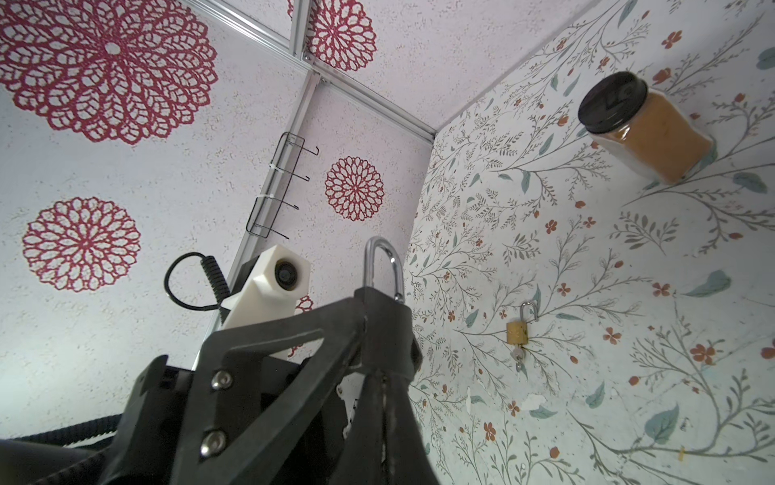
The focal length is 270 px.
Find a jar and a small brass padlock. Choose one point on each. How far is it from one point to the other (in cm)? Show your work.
Jar: at (631, 118), depth ≈ 20.6 cm
Small brass padlock: at (515, 327), depth ≈ 33.4 cm
Difference across the image ≈ 19.1 cm
Depth difference = 33.4 - 20.6 = 12.8 cm
Total distance = √(difference across the image² + depth difference²) = √(19.1² + 12.8²) = 23.0 cm
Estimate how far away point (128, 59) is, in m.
0.571
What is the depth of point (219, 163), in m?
0.623
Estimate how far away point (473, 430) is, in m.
0.352
